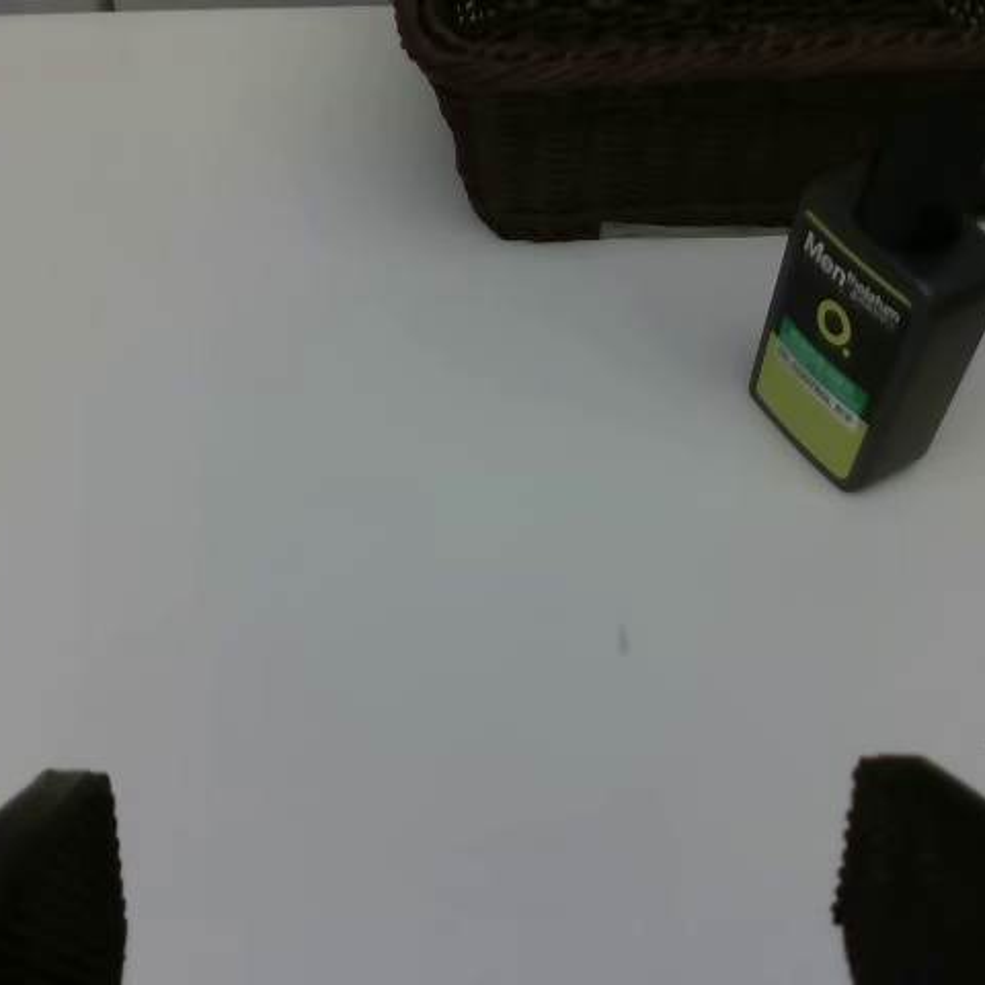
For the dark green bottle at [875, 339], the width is 65 mm.
